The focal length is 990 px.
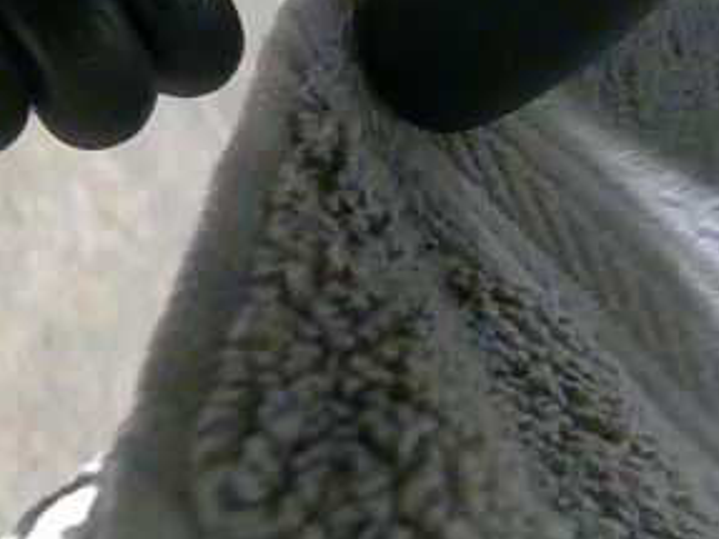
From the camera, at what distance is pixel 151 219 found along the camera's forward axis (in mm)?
767

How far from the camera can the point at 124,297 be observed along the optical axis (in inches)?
30.23

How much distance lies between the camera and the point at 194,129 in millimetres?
769

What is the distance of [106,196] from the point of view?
745 mm

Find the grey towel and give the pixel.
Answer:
(574,404)

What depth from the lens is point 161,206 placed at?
76.9 cm

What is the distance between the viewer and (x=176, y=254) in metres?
0.782
